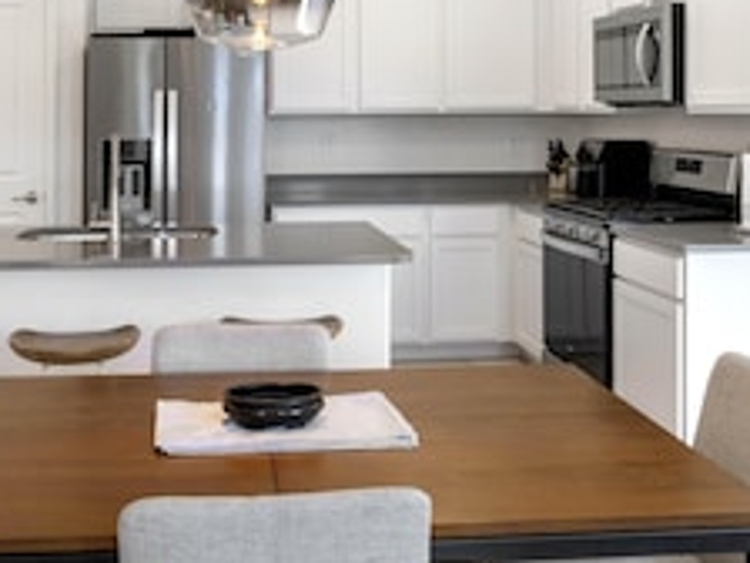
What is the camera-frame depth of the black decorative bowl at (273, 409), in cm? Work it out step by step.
Edge pixels: (222, 406), (324, 406)
Actual size across the line of sight ≈ 17.9 cm
Size in the image = 324 − 222 = 102 px
Focal length ≈ 1160 px
Depth = focal length × actual size / size in the image = 1160 × 17.9 / 102 = 203.6 cm
